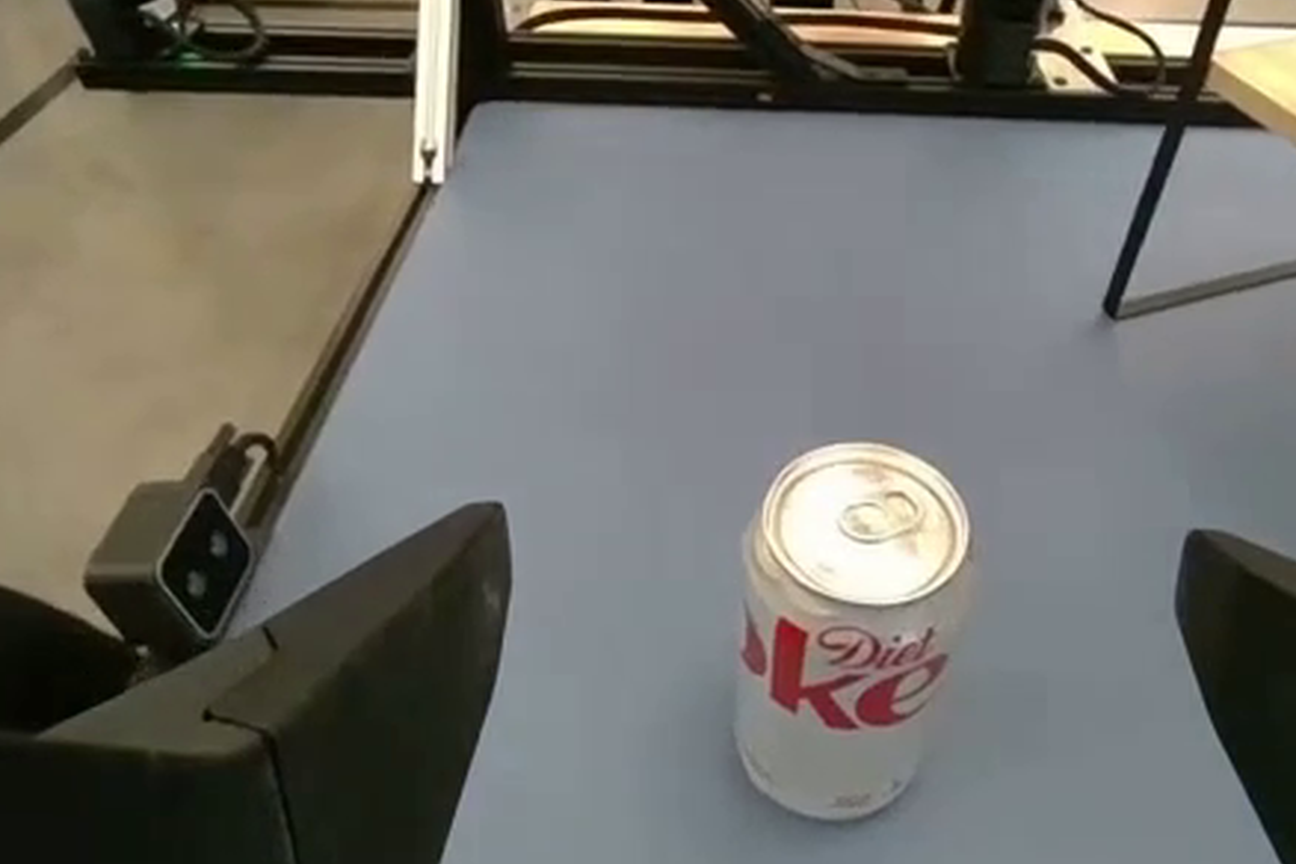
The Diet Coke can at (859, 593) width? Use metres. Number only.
0.057

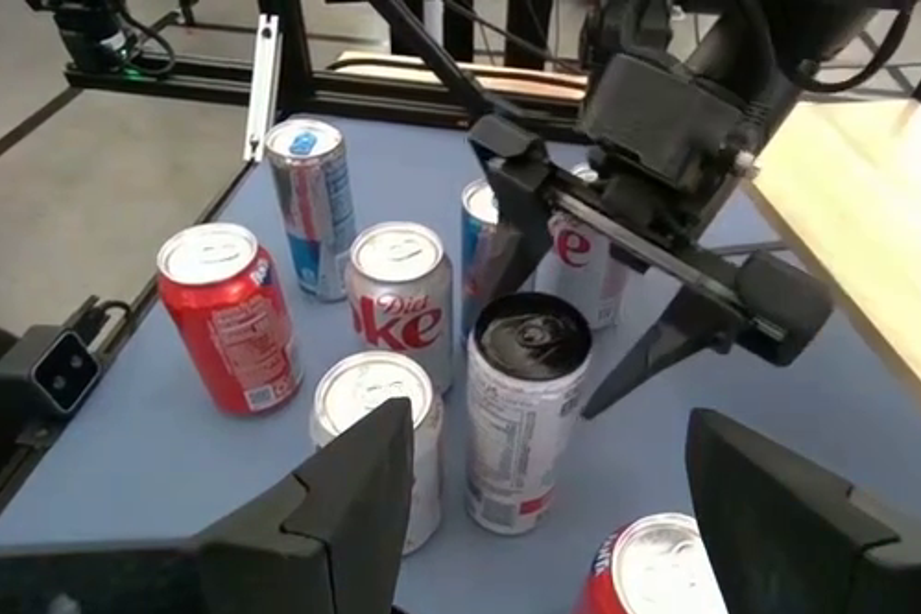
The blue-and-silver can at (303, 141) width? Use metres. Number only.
0.052

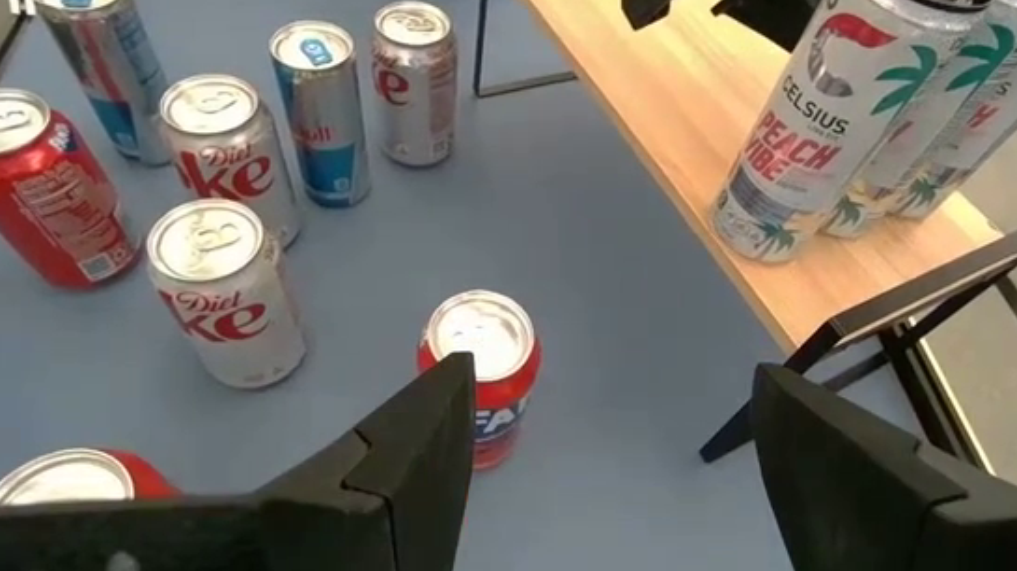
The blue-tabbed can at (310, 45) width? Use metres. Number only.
0.049

